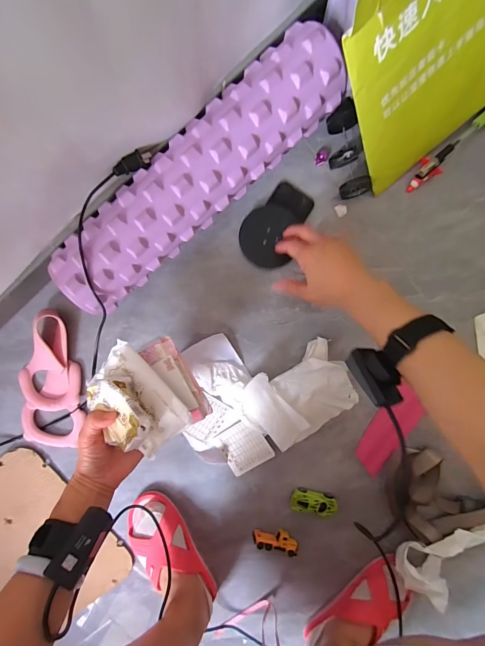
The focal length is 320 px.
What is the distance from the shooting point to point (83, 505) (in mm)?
343

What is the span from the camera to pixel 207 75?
0.413 meters

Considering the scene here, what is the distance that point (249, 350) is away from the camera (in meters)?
0.516

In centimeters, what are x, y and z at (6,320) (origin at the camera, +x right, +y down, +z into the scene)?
(-38.7, -0.3, 49.8)

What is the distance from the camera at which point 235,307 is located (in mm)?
509

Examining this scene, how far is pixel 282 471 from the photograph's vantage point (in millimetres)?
530

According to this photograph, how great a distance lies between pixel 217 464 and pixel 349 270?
1.233ft

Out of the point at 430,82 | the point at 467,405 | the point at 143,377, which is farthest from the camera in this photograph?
the point at 430,82

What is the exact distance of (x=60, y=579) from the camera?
0.883ft

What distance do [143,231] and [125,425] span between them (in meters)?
0.242

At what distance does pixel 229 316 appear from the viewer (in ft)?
1.669

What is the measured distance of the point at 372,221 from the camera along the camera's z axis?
0.510 m

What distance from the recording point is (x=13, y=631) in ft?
0.792

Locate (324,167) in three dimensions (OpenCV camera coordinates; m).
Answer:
(0.120, -0.229, 0.504)

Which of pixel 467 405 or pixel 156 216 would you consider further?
pixel 156 216

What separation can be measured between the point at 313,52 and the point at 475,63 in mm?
204

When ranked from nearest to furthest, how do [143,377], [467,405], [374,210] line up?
[467,405], [143,377], [374,210]

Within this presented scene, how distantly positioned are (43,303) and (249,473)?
0.443m

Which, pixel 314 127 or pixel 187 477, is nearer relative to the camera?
pixel 314 127

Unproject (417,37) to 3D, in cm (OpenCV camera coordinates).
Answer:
(18.4, -30.1, 37.6)

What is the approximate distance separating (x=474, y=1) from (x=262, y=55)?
0.226 m

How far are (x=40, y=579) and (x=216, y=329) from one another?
14.36 inches

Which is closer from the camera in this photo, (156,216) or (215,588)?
(156,216)
